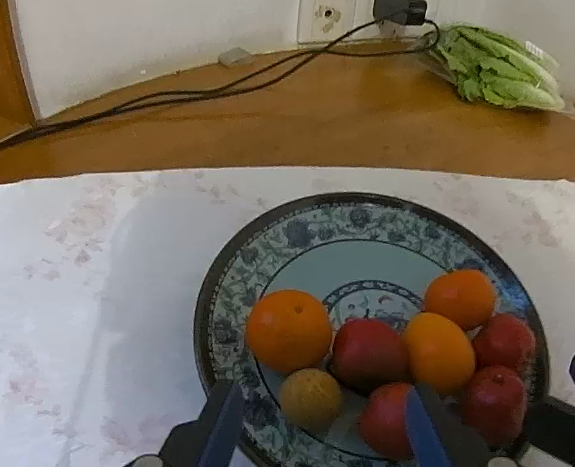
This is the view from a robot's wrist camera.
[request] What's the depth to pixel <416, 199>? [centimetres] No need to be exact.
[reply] roughly 27 cm
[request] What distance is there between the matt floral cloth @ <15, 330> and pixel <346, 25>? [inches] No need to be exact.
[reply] roughly 20 in
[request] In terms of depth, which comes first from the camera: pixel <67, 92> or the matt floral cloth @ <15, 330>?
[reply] the matt floral cloth @ <15, 330>
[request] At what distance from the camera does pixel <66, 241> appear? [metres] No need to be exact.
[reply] roughly 0.22 m
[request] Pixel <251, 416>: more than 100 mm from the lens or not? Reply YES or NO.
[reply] YES
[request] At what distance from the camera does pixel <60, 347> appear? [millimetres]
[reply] roughly 171 mm
